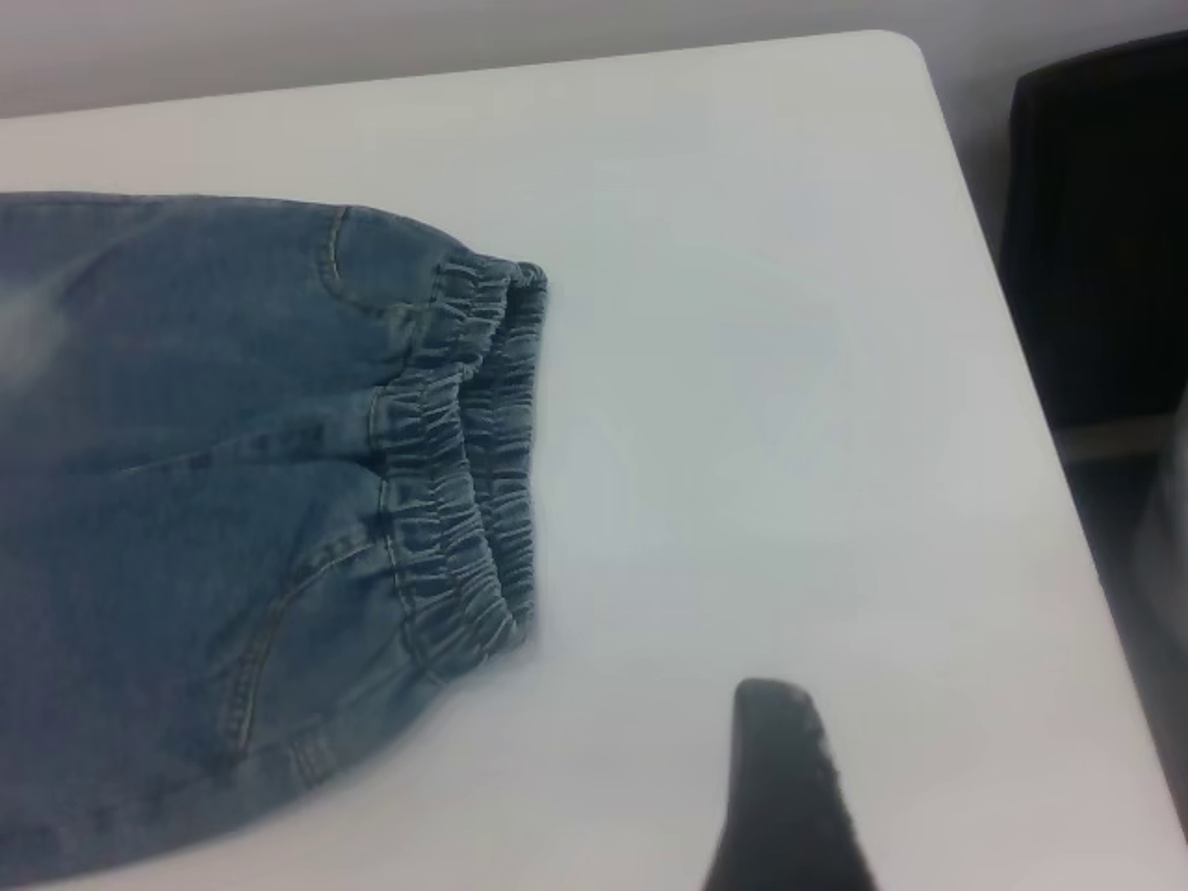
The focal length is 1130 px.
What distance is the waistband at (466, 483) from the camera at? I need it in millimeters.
About 491 mm
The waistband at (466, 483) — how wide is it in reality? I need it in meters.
About 0.065 m
